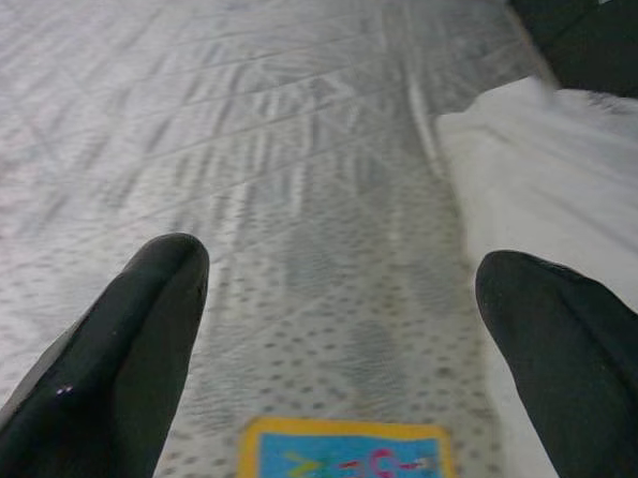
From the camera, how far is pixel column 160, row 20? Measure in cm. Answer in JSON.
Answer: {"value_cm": 85.5}
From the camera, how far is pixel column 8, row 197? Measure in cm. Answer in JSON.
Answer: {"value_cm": 51.4}
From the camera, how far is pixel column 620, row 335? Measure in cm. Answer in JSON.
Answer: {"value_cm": 6.4}
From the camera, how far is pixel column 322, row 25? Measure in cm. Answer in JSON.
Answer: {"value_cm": 94.8}
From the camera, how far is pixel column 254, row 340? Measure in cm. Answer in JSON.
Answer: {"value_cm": 43.8}
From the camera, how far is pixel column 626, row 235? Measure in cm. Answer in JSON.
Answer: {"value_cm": 38.8}
